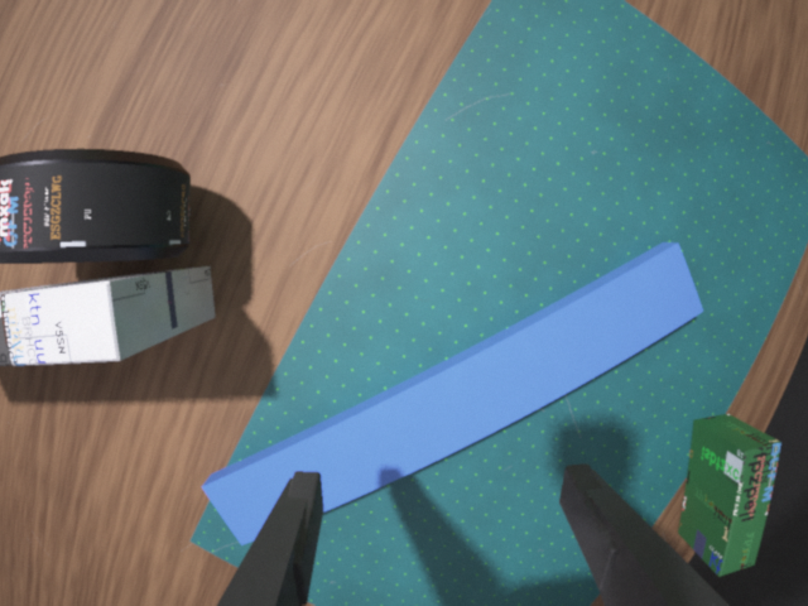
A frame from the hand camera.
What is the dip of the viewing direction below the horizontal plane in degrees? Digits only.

83

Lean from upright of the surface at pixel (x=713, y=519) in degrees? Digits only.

0

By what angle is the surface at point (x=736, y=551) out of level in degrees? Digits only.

0

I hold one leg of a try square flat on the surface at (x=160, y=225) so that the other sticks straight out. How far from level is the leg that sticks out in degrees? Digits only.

16

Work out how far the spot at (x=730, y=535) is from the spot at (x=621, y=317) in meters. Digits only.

0.116

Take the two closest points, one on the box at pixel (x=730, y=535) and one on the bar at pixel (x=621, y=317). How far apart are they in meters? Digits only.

0.055

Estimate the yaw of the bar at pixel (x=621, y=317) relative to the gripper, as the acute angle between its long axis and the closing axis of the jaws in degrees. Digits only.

27

